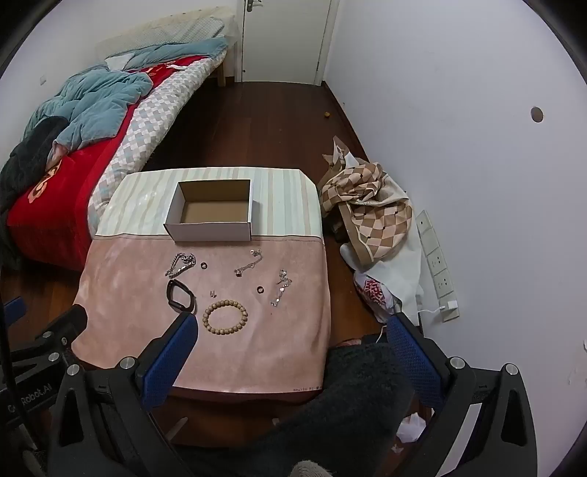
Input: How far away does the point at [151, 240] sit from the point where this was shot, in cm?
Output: Roughly 44.8 centimetres from the viewpoint.
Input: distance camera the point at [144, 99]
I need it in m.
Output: Estimated at 0.712 metres.
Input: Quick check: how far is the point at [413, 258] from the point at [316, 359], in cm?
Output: My estimate is 62.7 centimetres.
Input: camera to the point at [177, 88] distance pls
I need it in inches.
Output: I'd say 32.6 inches.
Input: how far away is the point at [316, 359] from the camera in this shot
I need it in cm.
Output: I'd say 38.1 centimetres.
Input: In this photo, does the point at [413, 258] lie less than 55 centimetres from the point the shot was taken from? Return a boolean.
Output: false
